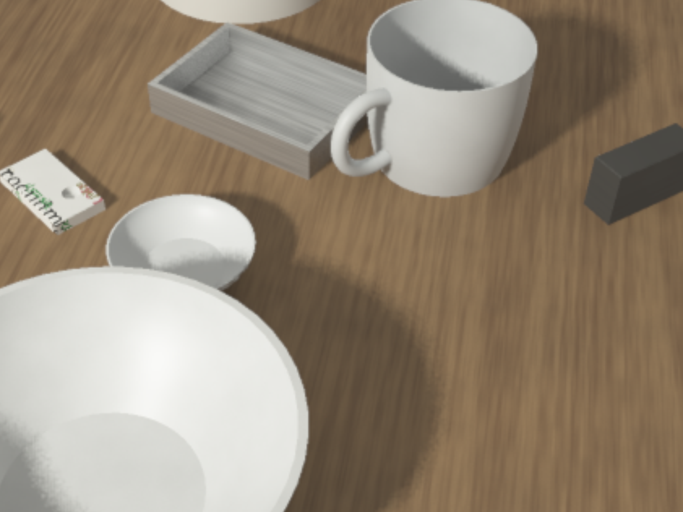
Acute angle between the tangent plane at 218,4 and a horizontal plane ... 89 degrees
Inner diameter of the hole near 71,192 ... 1.1 centimeters
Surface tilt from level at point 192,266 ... 0 degrees
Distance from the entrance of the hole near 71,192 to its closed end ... 0.5 centimeters
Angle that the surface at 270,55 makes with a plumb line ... 1 degree
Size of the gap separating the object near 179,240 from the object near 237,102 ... 6.5 centimeters
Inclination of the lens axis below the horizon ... 44 degrees
